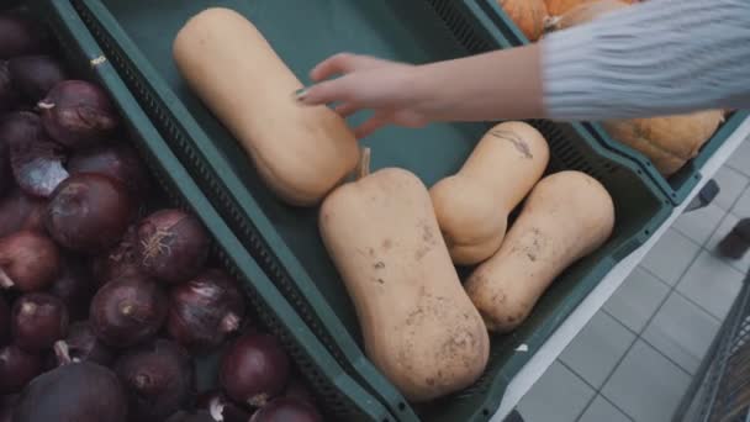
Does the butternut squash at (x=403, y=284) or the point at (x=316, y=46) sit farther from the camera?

The point at (x=316, y=46)

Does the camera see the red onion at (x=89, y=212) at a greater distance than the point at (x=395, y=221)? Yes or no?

No

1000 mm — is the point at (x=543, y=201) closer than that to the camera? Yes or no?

Yes

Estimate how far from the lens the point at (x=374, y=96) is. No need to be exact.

556 mm

